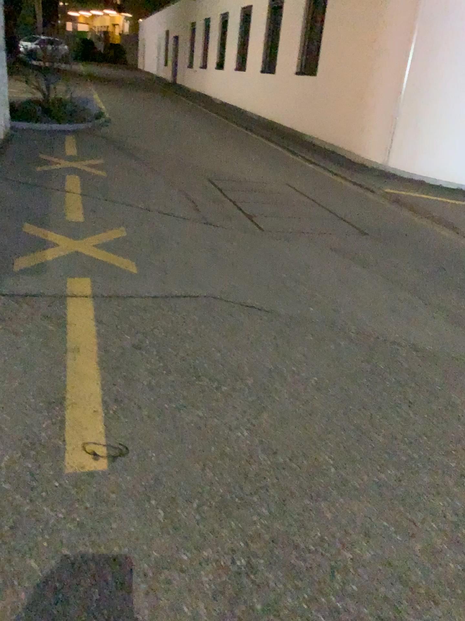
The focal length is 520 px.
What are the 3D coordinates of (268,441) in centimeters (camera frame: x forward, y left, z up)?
(217, -16, -58)

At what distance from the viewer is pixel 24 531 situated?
5.31 feet

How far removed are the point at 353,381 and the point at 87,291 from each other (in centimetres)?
170

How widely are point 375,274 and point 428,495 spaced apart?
2.53 metres

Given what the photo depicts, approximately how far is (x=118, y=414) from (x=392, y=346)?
1761 mm

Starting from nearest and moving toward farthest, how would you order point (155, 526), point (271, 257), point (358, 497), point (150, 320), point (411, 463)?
point (155, 526), point (358, 497), point (411, 463), point (150, 320), point (271, 257)

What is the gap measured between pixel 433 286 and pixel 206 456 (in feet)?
9.57

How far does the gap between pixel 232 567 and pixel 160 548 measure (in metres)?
0.24

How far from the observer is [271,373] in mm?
2668

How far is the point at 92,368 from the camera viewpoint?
247 cm

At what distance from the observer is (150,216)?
482 centimetres

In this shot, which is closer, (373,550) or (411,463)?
(373,550)

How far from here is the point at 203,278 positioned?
3.67m

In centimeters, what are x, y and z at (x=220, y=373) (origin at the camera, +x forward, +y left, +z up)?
(260, 6, -35)

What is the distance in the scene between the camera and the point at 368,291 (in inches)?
154

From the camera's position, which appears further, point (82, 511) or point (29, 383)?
point (29, 383)

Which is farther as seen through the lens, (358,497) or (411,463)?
(411,463)

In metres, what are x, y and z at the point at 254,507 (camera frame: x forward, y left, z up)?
(1.83, -0.08, -0.72)

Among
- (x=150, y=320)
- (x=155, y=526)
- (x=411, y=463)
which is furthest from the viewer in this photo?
(x=150, y=320)

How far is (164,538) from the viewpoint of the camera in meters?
1.66

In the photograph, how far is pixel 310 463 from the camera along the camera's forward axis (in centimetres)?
208

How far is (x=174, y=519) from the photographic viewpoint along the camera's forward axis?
1730mm

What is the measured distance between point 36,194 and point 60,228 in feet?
3.18
